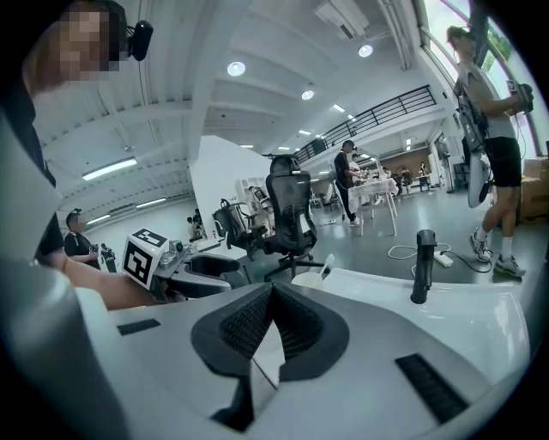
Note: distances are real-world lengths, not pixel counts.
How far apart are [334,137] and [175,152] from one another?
615.5 centimetres

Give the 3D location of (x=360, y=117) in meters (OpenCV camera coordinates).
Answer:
(3.676, -4.260, 4.012)

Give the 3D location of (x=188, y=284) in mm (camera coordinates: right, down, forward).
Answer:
(-126, 98, 158)

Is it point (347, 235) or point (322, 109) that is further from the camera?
point (322, 109)

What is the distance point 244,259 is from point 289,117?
7095 mm

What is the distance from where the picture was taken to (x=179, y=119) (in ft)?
4.991

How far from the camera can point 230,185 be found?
11.573 feet

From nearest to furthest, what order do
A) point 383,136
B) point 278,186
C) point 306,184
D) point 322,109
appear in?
point 278,186, point 306,184, point 383,136, point 322,109

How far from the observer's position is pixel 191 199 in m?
4.710

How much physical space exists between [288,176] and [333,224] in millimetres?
2365

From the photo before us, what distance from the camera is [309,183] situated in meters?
1.185

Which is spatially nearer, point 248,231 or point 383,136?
point 248,231

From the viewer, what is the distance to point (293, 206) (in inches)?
42.68

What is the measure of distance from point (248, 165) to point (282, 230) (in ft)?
12.345

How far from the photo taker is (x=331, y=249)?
168.0 cm

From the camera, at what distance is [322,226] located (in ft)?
10.069

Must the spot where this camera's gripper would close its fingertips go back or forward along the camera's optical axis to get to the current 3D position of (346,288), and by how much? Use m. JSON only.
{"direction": "forward", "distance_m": 0.248}

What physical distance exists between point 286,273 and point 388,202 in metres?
1.585

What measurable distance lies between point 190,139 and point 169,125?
1.490 feet

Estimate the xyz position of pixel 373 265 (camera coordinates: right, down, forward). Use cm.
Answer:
(95.7, 45.9, 101.7)

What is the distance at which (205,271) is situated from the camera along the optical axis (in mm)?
243

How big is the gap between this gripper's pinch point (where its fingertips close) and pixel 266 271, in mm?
1685

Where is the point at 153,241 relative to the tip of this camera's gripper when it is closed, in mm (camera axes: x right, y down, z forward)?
(-192, -13, 61)

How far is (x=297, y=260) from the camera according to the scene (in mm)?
1335

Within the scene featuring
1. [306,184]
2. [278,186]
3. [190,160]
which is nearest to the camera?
[278,186]

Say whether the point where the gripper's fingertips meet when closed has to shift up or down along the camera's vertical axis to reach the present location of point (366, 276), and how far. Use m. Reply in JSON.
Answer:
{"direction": "down", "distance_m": 0.140}

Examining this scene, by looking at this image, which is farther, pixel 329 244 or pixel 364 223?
pixel 364 223
